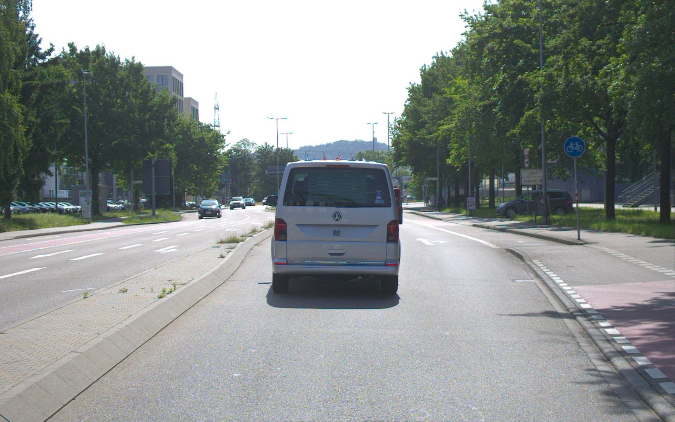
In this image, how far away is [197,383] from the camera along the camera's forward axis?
9.52 meters

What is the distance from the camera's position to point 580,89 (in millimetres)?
47917

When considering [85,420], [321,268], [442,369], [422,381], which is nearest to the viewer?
[85,420]

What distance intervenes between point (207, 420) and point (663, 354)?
5.17 m

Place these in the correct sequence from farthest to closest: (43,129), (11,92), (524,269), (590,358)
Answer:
(43,129)
(11,92)
(524,269)
(590,358)

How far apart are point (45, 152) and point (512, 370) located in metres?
63.7

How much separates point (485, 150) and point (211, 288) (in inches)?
2502

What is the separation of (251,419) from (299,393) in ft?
3.61

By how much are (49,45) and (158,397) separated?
65459mm

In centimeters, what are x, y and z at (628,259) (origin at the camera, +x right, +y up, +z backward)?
(622, -111, -2561)

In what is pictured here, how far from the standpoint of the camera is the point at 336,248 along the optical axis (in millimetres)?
16233

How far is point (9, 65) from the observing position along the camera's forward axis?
56.2m

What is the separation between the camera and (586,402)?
8.98 m

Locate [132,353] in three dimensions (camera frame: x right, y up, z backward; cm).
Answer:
(-181, -131, -1076)

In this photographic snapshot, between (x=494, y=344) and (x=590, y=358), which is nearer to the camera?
(x=590, y=358)

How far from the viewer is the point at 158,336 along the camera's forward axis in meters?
12.1

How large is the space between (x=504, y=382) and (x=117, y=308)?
5.58 metres

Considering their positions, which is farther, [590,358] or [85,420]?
[590,358]

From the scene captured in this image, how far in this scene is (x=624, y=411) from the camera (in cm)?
868

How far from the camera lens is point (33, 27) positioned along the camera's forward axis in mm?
60943

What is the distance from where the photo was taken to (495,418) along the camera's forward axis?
8.32 meters

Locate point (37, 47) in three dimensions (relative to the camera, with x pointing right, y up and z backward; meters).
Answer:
(-15.64, 8.30, -63.24)

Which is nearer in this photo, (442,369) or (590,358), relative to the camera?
(442,369)
